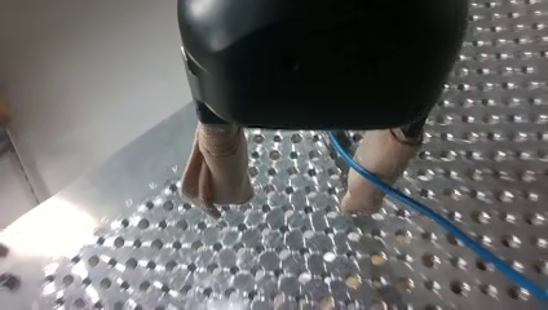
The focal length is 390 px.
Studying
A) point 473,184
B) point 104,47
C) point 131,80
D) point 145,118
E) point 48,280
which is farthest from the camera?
point 104,47

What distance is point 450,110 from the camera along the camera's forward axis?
0.883ft

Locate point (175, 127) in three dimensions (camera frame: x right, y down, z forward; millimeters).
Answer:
(-82, -32, 310)

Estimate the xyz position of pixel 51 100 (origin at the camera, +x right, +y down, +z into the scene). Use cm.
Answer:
(-81.5, -24.1, 141.3)

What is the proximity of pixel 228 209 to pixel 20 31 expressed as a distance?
189.5 centimetres

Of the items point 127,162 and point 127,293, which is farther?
point 127,162

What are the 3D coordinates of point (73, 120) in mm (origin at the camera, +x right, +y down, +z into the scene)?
(-698, -158, 1340)

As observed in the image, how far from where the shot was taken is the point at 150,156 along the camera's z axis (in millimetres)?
300

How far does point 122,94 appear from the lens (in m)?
1.359

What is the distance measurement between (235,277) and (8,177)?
52.14 inches

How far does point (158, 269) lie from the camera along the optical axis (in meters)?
0.254

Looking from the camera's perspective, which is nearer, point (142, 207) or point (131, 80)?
point (142, 207)

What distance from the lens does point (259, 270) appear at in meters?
0.240

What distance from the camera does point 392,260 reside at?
22.8cm

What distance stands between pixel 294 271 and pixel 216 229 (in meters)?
0.060

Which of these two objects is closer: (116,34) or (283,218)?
(283,218)

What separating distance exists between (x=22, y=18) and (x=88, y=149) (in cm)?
93.9

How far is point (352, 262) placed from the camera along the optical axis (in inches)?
9.11

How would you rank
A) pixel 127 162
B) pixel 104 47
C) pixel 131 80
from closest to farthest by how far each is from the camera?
1. pixel 127 162
2. pixel 131 80
3. pixel 104 47

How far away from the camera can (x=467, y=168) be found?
24.6 cm

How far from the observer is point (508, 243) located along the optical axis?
22.0 centimetres

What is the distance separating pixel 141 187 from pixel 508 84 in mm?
268

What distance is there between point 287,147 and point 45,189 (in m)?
1.183
